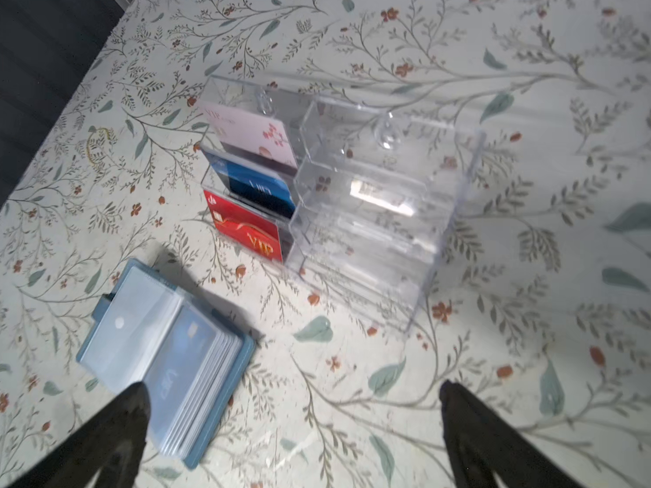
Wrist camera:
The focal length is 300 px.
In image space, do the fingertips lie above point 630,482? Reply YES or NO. YES.
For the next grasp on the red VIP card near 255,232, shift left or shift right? Measured against the claw, the red VIP card near 255,232 lies left.
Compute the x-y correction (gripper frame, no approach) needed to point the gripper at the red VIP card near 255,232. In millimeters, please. In the gripper's frame, pointing the fingers straight at the red VIP card near 255,232 calls for a shift of 33 millimeters to the left and 28 millimeters down.
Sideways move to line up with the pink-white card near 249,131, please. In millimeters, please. The TCP must translate sideways to align with the pink-white card near 249,131, by 33 millimeters to the left.
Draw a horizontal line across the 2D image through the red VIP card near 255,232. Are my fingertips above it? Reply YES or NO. NO.
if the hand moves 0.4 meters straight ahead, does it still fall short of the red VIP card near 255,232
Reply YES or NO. NO
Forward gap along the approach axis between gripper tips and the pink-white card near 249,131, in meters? The remaining forward travel before the fingers are even with the pink-white card near 249,131 is 0.166 meters.
